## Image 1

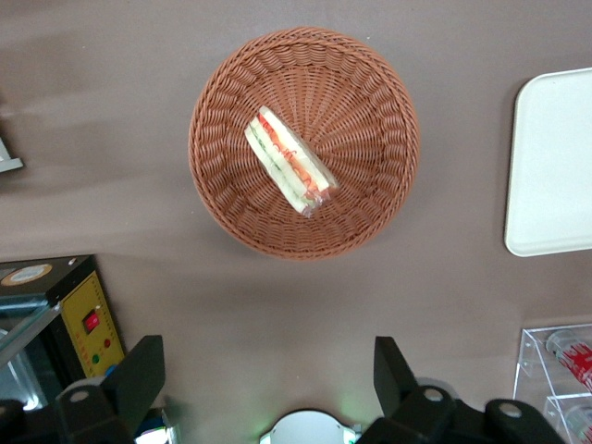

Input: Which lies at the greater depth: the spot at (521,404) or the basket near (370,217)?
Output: Farther: the basket near (370,217)
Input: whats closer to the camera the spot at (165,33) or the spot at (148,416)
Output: It looks like the spot at (165,33) is nearer.
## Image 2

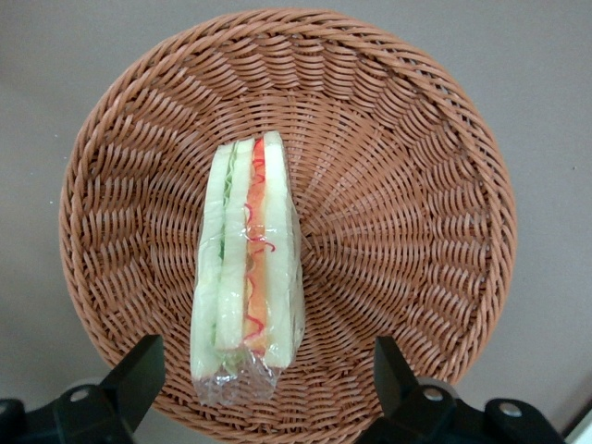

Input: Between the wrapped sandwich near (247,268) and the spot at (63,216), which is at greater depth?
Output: Looks like the spot at (63,216).
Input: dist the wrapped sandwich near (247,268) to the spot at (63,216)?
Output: Estimated: 14.0 centimeters.
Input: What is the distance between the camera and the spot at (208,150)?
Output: Around 26.1 centimeters.
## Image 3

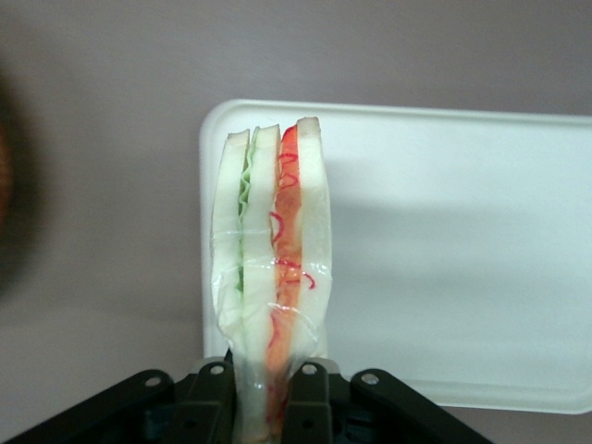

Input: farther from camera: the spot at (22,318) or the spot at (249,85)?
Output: The spot at (22,318) is deeper.
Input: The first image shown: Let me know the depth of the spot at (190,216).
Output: Roughly 54.6 centimeters.
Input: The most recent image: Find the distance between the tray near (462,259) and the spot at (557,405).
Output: Somewhere around 18.0 centimeters.
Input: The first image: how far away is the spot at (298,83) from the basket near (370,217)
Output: Estimated: 20.4 centimeters.
